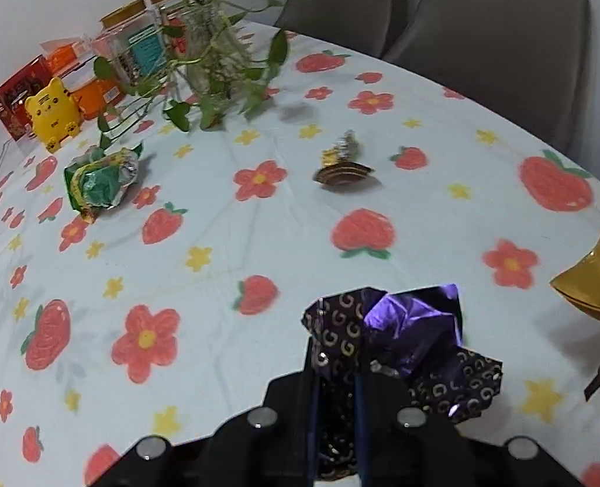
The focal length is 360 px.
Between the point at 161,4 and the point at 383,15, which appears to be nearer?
the point at 161,4

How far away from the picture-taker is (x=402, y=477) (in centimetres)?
6.1

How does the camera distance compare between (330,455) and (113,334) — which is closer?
(330,455)

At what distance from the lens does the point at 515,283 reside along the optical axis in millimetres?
219

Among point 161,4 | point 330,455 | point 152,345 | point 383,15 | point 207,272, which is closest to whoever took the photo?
point 330,455

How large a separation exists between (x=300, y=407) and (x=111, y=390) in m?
0.23

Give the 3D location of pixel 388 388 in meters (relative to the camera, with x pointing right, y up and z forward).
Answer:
(0.024, -0.040, 0.090)

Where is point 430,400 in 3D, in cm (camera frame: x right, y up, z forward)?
(4.1, -5.0, 10.1)

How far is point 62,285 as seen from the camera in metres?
0.32

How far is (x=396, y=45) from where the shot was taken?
30.90 inches

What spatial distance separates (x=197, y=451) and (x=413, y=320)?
0.284 ft

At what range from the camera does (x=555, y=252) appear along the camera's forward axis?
22.4 centimetres

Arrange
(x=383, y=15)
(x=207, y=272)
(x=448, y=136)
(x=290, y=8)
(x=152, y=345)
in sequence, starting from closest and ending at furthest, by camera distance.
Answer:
(x=152, y=345), (x=207, y=272), (x=448, y=136), (x=383, y=15), (x=290, y=8)

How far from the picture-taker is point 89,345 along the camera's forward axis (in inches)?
10.49

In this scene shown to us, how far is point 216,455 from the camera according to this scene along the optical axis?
63 millimetres

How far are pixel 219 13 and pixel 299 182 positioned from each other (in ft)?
0.89

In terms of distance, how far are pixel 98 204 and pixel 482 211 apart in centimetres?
38.0

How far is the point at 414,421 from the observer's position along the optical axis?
71 millimetres

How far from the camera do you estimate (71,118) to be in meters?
0.57

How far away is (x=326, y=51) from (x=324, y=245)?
39.2 cm

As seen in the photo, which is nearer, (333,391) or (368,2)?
(333,391)

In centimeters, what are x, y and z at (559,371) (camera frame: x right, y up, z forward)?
(16.3, -8.1, 17.3)

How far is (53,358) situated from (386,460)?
0.33 meters
